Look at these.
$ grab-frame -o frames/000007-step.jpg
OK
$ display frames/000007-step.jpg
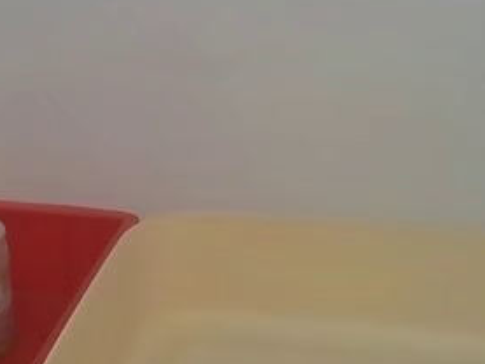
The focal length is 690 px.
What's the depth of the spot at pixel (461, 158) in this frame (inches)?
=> Depth: 20.2 in.
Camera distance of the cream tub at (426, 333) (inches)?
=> Somewhere near 18.5 in.
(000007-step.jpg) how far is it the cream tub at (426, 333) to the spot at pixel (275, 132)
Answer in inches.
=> Just about 6.8 in.
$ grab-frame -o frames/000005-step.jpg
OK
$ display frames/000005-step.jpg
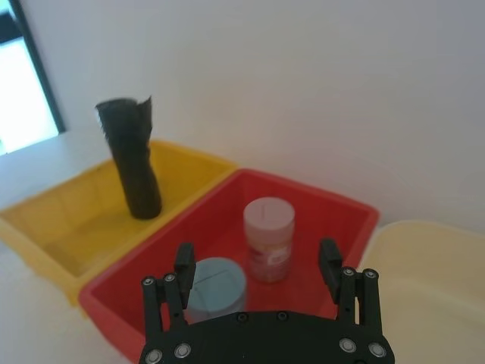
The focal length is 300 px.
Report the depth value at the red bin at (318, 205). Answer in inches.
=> It's about 13.6 in away.
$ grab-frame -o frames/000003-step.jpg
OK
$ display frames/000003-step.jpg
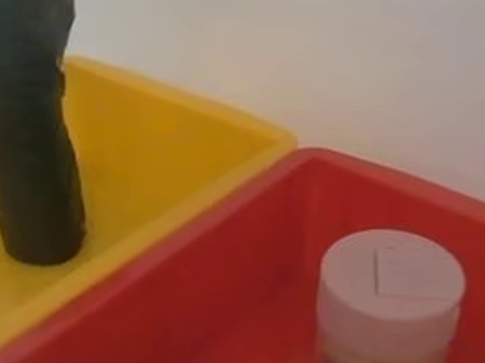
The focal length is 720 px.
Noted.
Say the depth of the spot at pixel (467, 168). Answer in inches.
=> 15.3 in.
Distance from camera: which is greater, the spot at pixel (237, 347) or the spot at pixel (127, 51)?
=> Probably the spot at pixel (127, 51).
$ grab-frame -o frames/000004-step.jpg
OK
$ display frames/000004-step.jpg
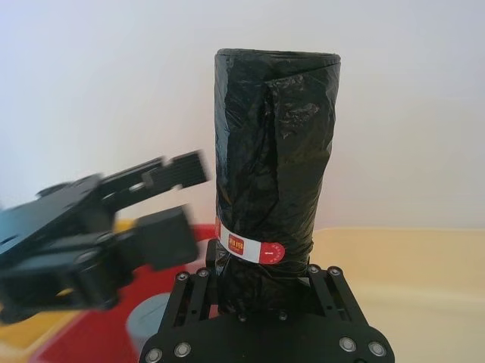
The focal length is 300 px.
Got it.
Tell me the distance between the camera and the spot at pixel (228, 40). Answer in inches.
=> 15.6 in, roughly.
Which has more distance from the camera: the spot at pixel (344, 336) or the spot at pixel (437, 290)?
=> My answer is the spot at pixel (437, 290).
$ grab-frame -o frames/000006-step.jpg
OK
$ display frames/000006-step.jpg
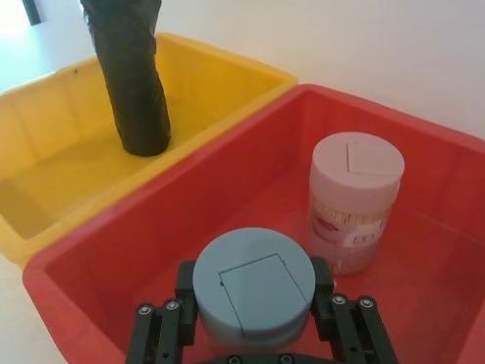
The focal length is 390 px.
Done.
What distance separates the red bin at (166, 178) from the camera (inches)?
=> That's 8.9 in.
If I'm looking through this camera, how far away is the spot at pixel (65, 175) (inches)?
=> Somewhere near 13.1 in.
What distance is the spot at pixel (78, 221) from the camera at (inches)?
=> 7.8 in from the camera.
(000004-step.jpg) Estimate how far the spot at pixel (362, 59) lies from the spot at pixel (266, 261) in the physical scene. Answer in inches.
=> 12.5 in
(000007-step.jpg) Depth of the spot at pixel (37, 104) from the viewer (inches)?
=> It's about 20.4 in away.
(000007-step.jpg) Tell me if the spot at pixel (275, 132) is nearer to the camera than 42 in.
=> Yes
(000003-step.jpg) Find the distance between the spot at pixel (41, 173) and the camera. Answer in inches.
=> Looks like 13.6 in.
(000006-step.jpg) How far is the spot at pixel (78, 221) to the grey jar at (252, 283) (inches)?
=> I'd say 4.0 in.
